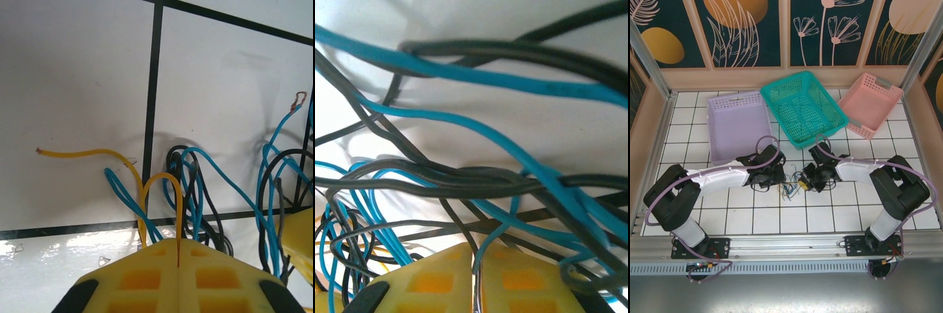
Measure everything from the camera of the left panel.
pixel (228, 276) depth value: 7 cm
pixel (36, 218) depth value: 11 cm
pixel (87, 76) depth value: 10 cm
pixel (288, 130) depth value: 14 cm
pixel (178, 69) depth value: 12 cm
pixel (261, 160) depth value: 14 cm
